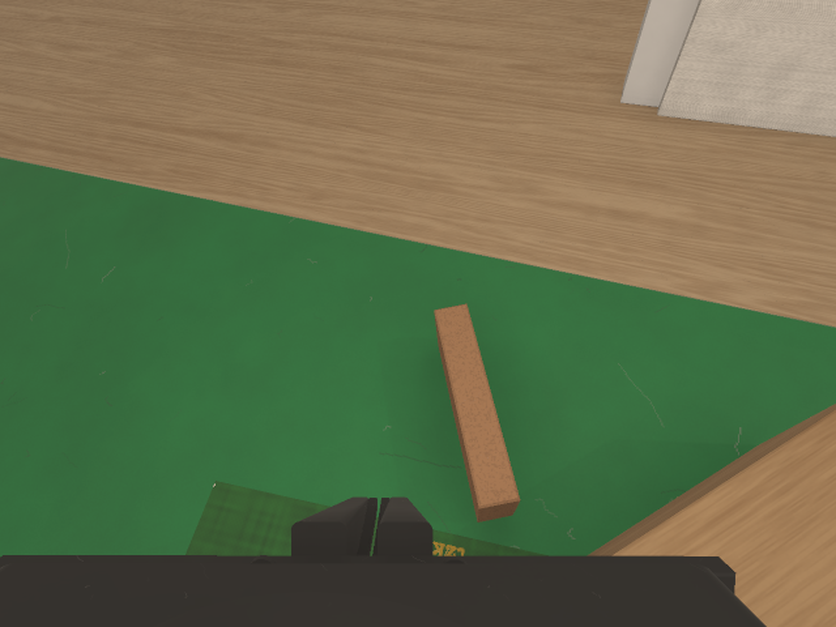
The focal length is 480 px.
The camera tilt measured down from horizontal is 59°.
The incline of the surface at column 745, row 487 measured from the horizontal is 0°.
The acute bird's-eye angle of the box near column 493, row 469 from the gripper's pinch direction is 80°.
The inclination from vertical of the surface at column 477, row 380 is 89°.
